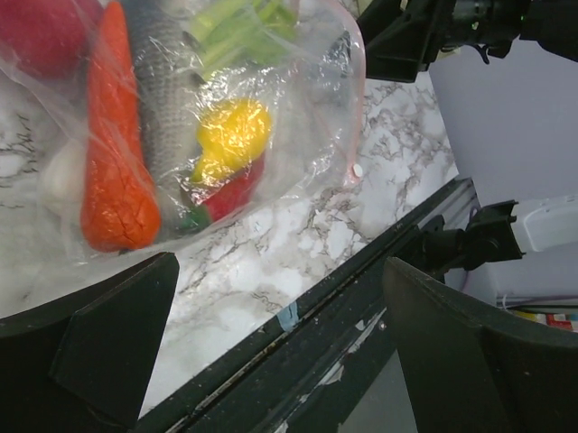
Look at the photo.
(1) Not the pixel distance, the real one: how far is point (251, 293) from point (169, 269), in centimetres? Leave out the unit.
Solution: 20.5
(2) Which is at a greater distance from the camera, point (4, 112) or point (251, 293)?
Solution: point (251, 293)
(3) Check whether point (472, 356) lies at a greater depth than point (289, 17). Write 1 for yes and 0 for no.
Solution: 0
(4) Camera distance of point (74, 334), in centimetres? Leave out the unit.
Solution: 7.9
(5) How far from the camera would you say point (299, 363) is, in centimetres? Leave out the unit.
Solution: 36.6
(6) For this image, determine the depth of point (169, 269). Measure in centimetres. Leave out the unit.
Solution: 13.8
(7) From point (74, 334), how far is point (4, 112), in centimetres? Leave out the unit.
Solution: 21.6
